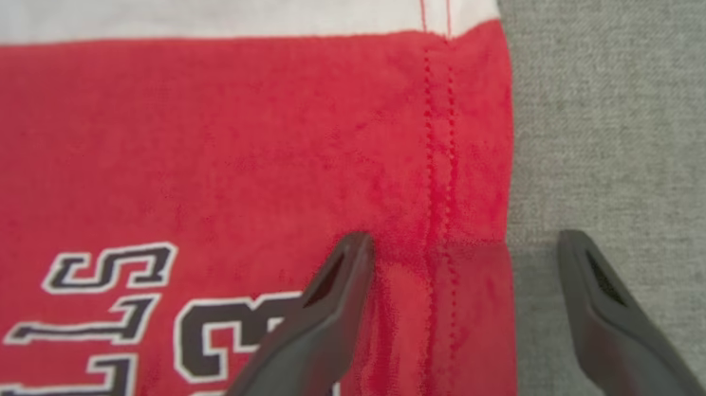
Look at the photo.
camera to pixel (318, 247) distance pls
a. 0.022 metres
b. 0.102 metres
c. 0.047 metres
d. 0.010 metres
b.
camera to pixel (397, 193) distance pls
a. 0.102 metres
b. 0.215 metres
a.
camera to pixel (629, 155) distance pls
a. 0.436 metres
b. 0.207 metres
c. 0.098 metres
c.
